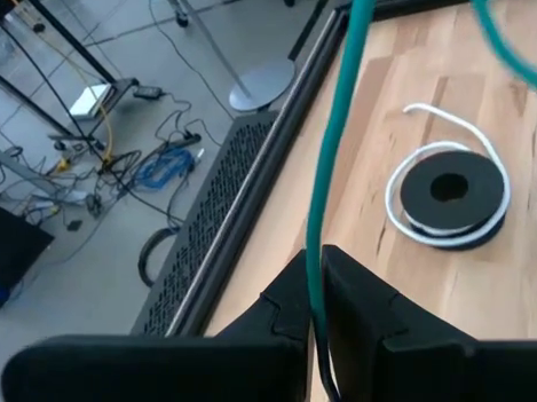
**How far back from the lens is the small black spool?**
0.265 metres.

**how wide would u say the small black spool is**
Looks like 0.066 metres.

